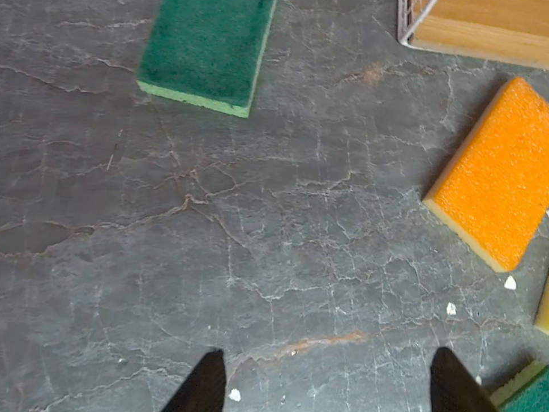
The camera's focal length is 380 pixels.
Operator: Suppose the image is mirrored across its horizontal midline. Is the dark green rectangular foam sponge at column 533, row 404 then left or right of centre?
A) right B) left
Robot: A
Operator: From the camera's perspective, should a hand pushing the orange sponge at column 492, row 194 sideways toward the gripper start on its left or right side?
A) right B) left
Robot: A
